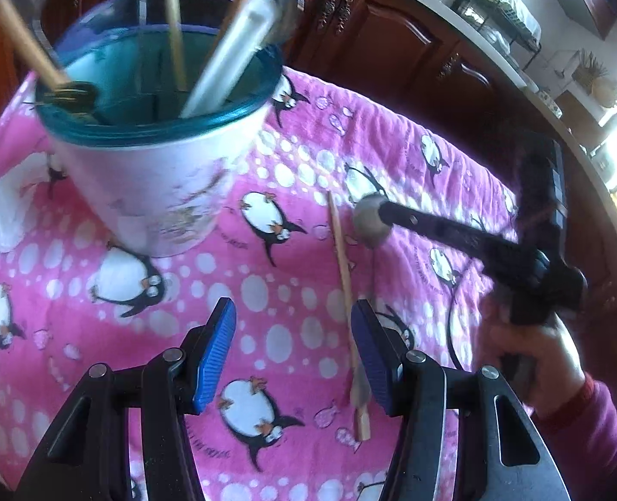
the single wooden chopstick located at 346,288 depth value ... 0.20 m
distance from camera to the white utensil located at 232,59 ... 0.09 m
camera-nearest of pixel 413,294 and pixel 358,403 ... pixel 358,403
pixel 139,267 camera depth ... 0.15 m
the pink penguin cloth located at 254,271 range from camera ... 0.18 m
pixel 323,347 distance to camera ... 0.17 m
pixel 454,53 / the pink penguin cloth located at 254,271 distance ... 0.96 m
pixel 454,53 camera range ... 0.60 m
